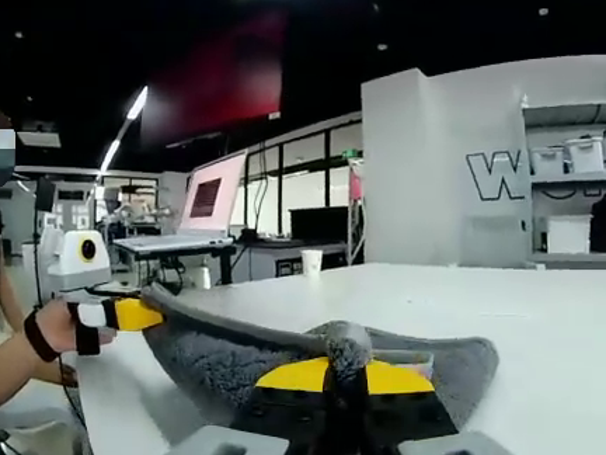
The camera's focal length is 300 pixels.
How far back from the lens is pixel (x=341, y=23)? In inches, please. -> 90.8in
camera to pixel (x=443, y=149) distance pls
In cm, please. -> 252.8cm
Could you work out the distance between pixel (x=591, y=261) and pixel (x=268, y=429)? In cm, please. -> 242.0cm
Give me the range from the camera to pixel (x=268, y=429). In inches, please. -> 2.6in
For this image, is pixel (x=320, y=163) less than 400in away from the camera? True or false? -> True
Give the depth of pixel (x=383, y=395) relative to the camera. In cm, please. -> 8.0cm
